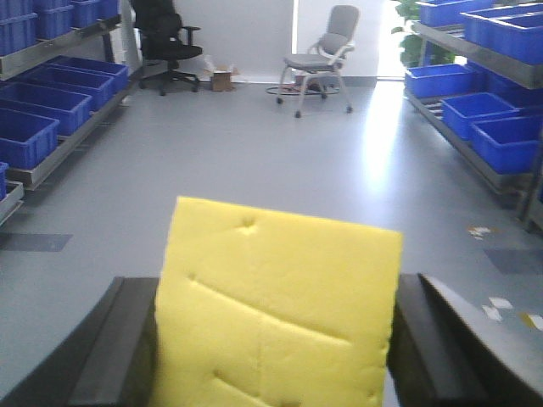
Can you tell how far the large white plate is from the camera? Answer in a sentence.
I can't find the large white plate in this picture.
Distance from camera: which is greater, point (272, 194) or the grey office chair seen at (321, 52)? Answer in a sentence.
The grey office chair seen at (321, 52) is farther.
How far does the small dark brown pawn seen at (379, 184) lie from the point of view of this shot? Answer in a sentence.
I don't see the small dark brown pawn anywhere in the frame.
